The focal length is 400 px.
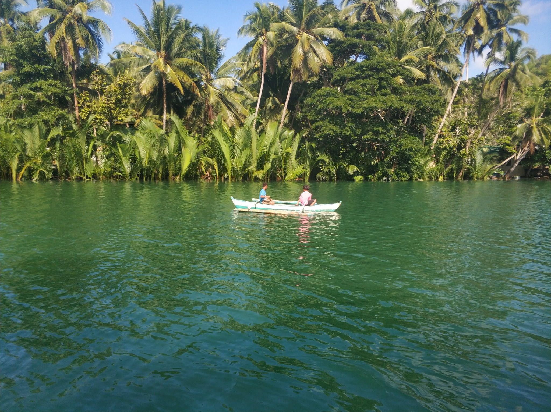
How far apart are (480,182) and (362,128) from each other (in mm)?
13201

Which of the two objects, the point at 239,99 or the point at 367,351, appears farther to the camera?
the point at 239,99

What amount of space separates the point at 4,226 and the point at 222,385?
41.0 feet

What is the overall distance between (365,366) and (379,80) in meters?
36.8

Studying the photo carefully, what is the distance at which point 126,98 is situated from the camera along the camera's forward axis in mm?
36562

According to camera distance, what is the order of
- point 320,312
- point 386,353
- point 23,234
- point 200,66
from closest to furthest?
point 386,353 < point 320,312 < point 23,234 < point 200,66

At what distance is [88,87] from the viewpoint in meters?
39.9

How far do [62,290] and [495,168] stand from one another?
49120 millimetres

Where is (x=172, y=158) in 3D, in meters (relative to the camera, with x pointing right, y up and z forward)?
(-8.64, 3.99, 33.19)

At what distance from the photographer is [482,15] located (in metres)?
39.8

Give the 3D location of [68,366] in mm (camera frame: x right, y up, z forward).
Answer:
(-2681, -2088, 5125)

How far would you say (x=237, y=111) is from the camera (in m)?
41.1

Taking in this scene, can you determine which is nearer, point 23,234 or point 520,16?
point 23,234

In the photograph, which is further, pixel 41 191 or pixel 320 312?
pixel 41 191

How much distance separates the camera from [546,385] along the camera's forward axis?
479cm

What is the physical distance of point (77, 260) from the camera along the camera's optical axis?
9.80m

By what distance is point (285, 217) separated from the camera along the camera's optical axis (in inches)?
667

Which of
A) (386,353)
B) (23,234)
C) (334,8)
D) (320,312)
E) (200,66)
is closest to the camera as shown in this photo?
(386,353)

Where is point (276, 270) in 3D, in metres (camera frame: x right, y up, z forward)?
(0.03, -1.51, 9.27)

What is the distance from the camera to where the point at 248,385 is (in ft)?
15.6

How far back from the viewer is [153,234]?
504 inches

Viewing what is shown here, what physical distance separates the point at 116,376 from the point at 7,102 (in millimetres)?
37711

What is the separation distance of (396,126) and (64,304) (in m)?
37.9
